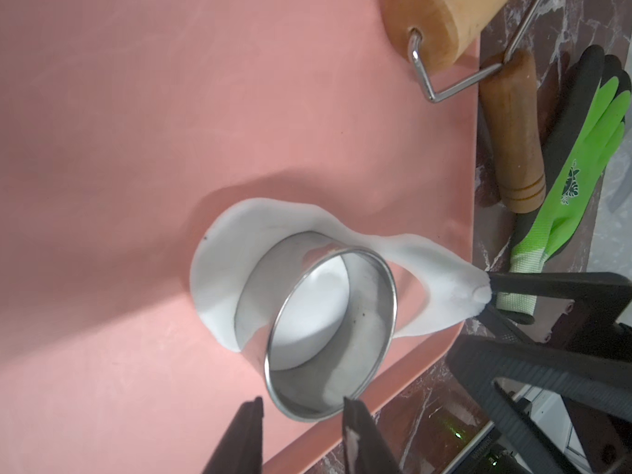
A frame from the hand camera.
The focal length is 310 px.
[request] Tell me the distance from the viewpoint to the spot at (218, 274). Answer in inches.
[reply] approximately 4.9 inches
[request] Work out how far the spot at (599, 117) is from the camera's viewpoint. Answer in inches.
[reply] approximately 11.3 inches
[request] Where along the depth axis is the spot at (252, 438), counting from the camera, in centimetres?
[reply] approximately 7.9 centimetres
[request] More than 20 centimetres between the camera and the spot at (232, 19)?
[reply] no
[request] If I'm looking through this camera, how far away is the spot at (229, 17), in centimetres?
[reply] approximately 11.2 centimetres
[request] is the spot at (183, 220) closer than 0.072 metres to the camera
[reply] no
